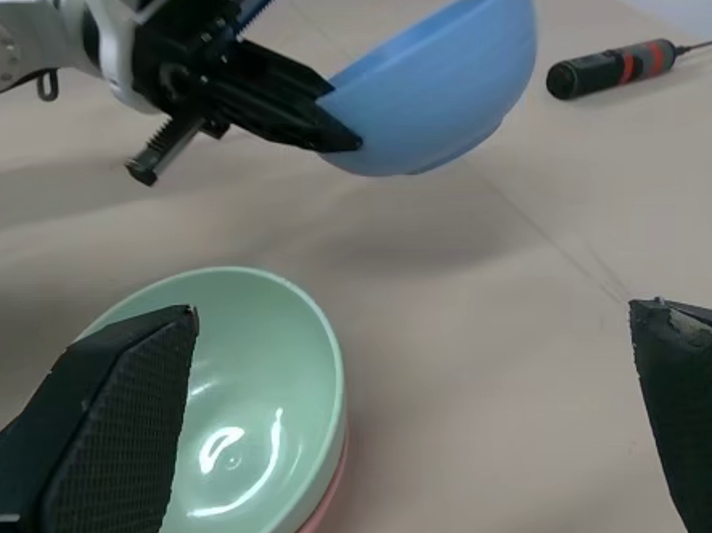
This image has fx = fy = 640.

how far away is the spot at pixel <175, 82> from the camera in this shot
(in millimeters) 289
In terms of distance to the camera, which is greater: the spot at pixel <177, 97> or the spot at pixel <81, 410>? spot at pixel <177, 97>
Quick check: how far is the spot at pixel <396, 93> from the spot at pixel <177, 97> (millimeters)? 103
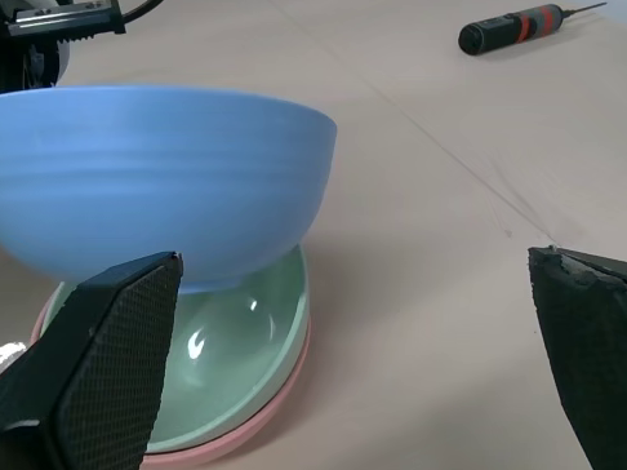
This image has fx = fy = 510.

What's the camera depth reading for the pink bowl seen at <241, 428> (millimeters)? 220
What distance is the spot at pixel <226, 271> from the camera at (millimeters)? 185
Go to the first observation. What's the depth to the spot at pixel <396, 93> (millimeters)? 290
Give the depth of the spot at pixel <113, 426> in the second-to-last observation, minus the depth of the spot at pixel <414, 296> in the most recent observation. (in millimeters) -272
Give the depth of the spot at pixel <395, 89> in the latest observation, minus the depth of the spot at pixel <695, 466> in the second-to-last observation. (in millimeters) 442
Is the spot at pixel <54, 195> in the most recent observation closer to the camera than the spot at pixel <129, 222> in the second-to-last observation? Yes
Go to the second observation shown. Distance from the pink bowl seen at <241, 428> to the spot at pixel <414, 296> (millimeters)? 162
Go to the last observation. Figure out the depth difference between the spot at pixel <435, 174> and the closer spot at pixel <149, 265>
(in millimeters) 344
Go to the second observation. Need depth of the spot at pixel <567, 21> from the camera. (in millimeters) 665
